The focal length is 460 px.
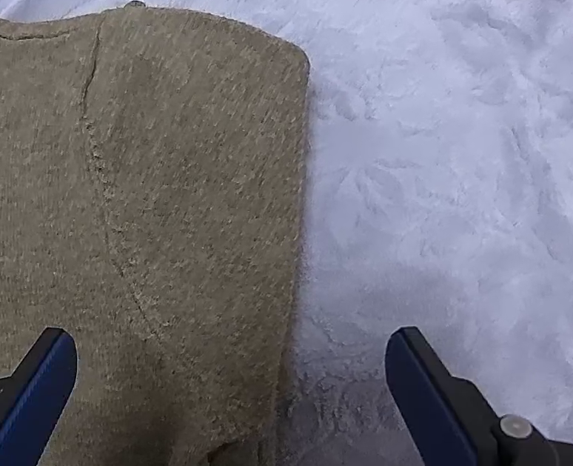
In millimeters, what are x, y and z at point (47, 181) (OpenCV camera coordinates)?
(-100, -21, 172)

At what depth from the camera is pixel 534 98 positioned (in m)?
0.208

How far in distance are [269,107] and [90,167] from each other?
76mm

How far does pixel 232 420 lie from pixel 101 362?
57 mm

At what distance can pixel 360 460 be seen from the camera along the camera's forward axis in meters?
0.192

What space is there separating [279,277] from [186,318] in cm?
3.9

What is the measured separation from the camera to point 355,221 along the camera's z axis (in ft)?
0.665

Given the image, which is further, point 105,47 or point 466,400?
point 105,47

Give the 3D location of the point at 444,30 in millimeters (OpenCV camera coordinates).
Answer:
(85, -103, 210)

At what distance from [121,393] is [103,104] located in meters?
0.118

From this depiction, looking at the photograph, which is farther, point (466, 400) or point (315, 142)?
point (315, 142)

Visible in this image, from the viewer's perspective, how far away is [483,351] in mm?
199

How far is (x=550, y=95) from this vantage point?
0.208 m

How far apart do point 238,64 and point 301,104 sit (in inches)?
1.21

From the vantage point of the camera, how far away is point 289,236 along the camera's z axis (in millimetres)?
177

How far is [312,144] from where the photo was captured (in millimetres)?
204

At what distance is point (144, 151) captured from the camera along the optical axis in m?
0.171

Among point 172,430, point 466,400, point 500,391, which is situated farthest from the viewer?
point 500,391

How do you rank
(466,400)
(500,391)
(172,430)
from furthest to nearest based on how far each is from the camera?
(500,391) > (172,430) > (466,400)

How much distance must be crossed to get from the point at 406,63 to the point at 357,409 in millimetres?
165

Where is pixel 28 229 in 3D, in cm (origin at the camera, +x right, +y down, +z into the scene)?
(-10.8, -0.1, 16.9)

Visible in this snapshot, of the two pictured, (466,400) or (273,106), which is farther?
(273,106)

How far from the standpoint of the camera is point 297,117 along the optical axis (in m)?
0.181
